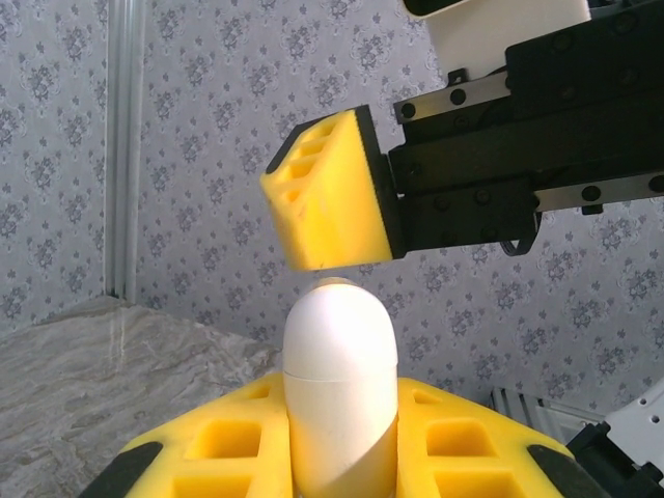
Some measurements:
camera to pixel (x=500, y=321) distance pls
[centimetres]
67.4 centimeters or so.
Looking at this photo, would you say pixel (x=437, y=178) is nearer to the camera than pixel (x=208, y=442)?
no
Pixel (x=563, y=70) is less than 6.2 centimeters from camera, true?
no
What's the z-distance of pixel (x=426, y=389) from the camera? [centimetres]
It's roughly 8.1 centimeters from the lens.
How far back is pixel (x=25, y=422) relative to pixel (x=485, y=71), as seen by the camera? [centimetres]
About 32.8 centimeters further away.
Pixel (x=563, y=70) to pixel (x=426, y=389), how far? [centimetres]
Somewhere around 9.4 centimeters.
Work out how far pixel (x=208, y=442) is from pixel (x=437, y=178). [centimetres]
Roughly 10.7 centimeters.
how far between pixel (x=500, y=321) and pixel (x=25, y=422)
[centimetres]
About 66.7 centimeters, straight-line.
